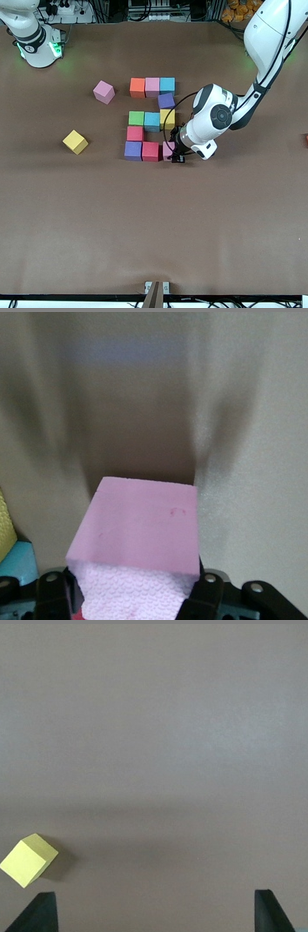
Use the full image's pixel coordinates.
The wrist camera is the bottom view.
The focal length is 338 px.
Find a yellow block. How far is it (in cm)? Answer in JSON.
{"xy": [29, 860], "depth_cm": 58.1}
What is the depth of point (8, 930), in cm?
11.4
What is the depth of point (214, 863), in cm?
62.8
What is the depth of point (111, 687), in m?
0.625
